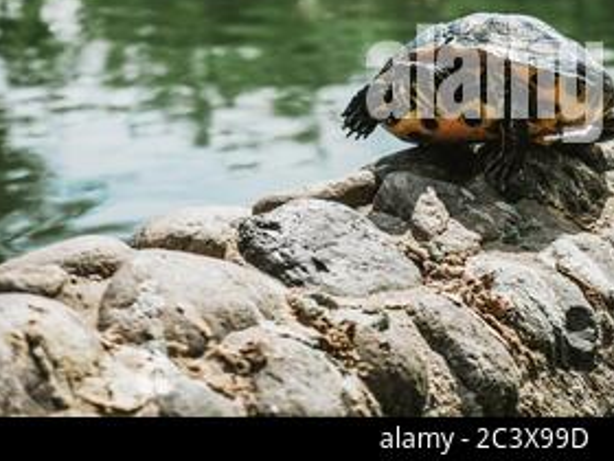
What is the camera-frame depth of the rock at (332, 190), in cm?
331.4
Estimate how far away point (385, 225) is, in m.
3.206
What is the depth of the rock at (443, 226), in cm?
320.3
